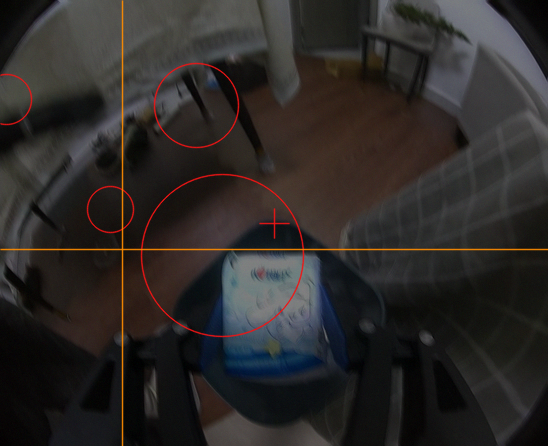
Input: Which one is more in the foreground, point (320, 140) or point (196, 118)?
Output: Point (320, 140)
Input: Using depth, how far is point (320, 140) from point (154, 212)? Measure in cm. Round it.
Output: Approx. 71cm
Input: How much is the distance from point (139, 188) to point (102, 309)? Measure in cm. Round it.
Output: Approx. 53cm
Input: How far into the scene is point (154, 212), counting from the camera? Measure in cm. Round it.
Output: Approx. 70cm
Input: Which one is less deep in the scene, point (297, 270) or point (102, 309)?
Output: Point (297, 270)
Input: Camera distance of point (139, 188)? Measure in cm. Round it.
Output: Approx. 78cm
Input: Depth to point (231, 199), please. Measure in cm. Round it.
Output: Approx. 68cm
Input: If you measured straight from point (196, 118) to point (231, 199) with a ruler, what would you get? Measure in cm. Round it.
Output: Approx. 68cm
